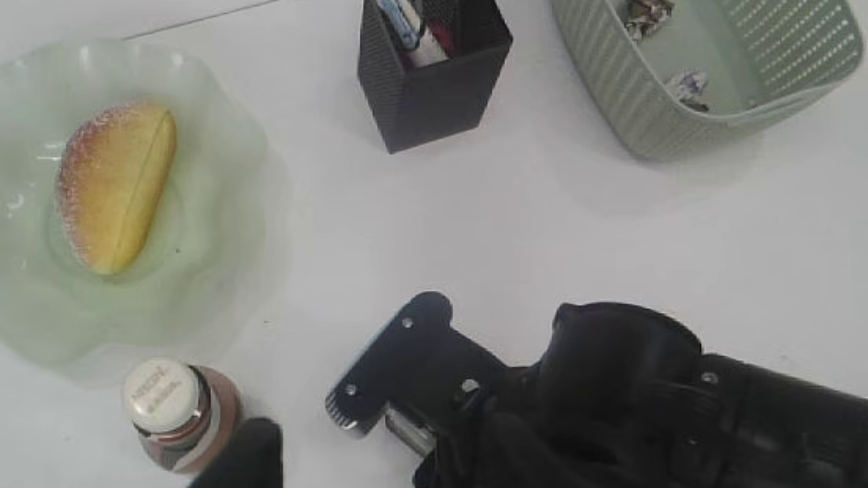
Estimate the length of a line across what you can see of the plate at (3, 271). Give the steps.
Physical size ≈ 20.4 cm
Edges: (62, 42), (118, 342)
Apparent size = sqrt((118 - 62)^2 + (342 - 42)^2) = 305 px
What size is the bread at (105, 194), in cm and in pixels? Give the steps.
Physical size ≈ 10.8 cm
Edges: (83, 262), (136, 103)
Apparent size = sqrt((136 - 83)^2 + (262 - 103)^2) = 168 px
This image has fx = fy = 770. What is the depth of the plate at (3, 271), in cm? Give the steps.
Distance from the camera = focal length * physical size / apparent size = 770 * 20.4 / 305 = 51.5 cm
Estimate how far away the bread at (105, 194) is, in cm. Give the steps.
Distance from the camera = focal length * physical size / apparent size = 770 * 10.8 / 168 = 49.5 cm
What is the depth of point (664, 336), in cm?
28.2
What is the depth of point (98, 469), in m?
0.482
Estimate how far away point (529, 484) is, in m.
0.095
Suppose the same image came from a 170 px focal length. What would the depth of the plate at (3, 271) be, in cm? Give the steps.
Distance from the camera = focal length * physical size / apparent size = 170 * 20.4 / 305 = 11.4 cm
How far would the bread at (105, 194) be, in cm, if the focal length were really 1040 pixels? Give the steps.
Distance from the camera = focal length * physical size / apparent size = 1040 * 10.8 / 168 = 66.9 cm
